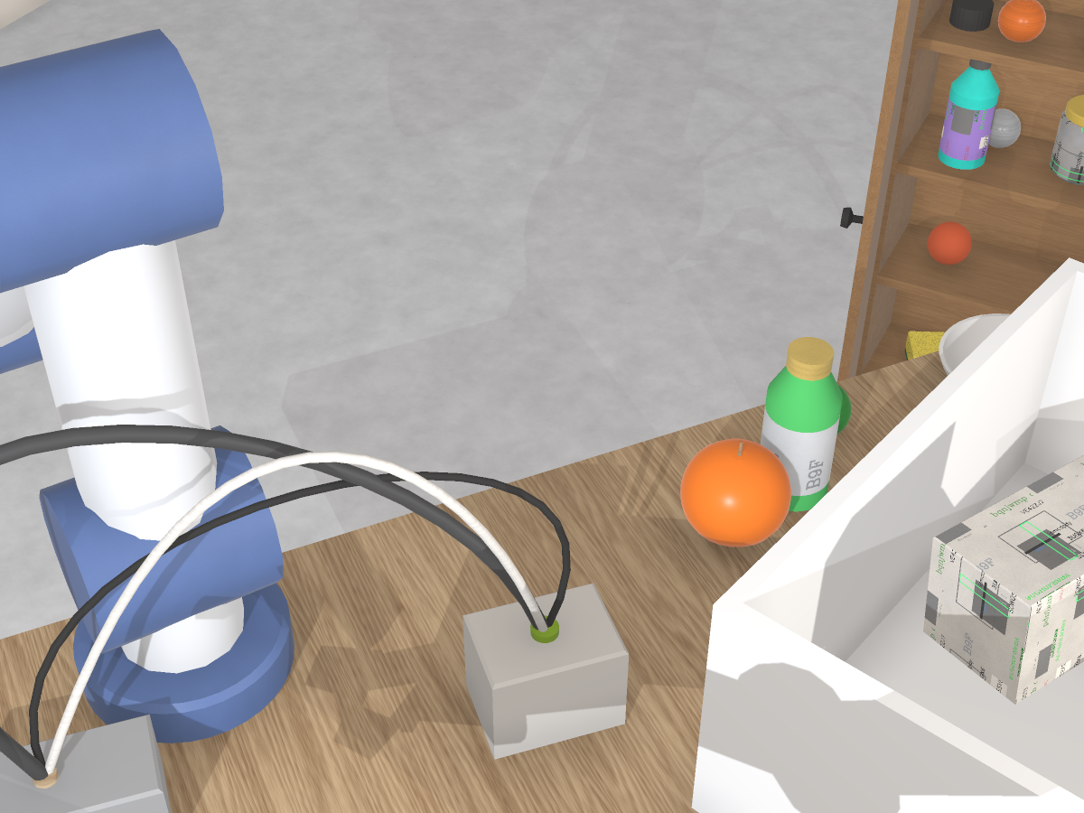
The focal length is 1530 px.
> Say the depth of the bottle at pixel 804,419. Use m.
The depth is 1.01 m.
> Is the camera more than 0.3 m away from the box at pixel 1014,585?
Yes
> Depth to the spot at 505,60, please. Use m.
Looks like 3.37 m.
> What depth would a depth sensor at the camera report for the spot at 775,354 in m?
Its depth is about 2.57 m.
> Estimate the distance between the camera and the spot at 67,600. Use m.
2.14 m, roughly.
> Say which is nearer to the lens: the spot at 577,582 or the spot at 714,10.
That would be the spot at 577,582.
